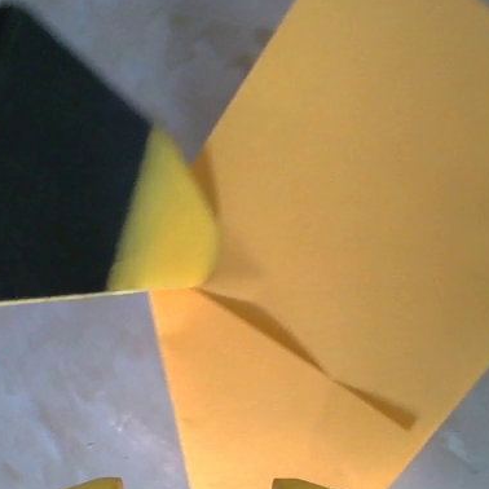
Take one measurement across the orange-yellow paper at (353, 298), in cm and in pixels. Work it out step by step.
Real size: about 11.0 cm
Opposite edges: (197, 171), (466, 391)
Size in the image = sqrt((466 - 197)^2 + (391 - 171)^2) = 348 px
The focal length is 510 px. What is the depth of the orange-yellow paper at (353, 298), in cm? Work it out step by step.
Distance = focal length * real size / size in the image = 510 * 11.0 / 348 = 16.1 cm
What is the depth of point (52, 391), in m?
0.200
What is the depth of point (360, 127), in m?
0.158
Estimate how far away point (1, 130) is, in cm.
9.0
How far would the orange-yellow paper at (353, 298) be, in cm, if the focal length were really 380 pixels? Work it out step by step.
Distance = focal length * real size / size in the image = 380 * 11.0 / 348 = 12.0 cm
